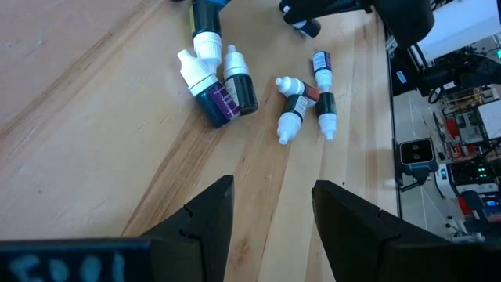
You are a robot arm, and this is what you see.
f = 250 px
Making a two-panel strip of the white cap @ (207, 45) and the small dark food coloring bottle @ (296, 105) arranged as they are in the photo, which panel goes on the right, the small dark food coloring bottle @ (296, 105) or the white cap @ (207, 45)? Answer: the small dark food coloring bottle
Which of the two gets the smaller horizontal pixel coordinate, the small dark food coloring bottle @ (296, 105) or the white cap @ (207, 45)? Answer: the white cap
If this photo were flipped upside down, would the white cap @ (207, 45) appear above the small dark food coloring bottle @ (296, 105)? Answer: no
